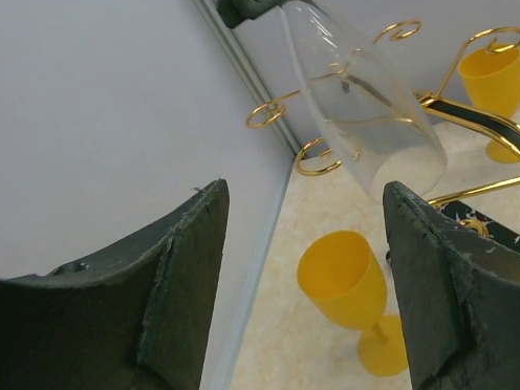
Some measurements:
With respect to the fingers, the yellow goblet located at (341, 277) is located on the right.
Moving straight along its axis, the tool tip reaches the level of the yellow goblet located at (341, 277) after 0.097 metres.
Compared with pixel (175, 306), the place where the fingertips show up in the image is higher.
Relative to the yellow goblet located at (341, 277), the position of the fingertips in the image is higher.
